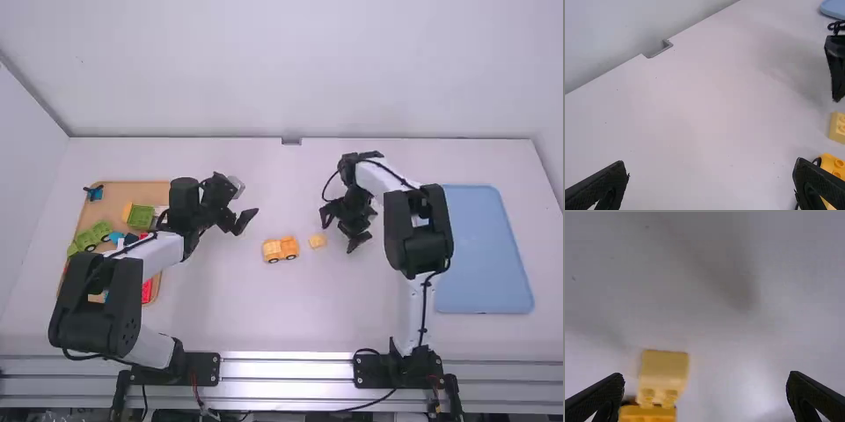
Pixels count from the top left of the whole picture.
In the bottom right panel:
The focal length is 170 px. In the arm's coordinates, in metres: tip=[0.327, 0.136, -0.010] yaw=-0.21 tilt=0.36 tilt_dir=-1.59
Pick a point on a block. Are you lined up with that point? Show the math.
Block: pixel (664, 372)
Spot straight below the gripper: (703, 339)
Offset right in the picture: about -0.028 m
Offset up in the picture: about -0.015 m
Picture right, in the arm's axes = (cos(yaw), sin(yaw)) = (cos(-0.21), sin(-0.21)) = (0.978, -0.208)
Picture up, in the arm's axes = (-sin(yaw), cos(yaw)) = (0.208, 0.978)
Move = offset right * picture right + offset up * picture up = -0.028 * (0.978, -0.208) + (-0.015) * (0.208, 0.978) = (-0.031, -0.009) m
Target = tip + move = (0.327, 0.136) + (-0.031, -0.009) = (0.296, 0.127) m
Distance to move = sqrt((-0.031)^2 + (-0.009)^2) = 0.032 m
Lined up (within 0.02 m)? 0.032 >= 0.02, so no
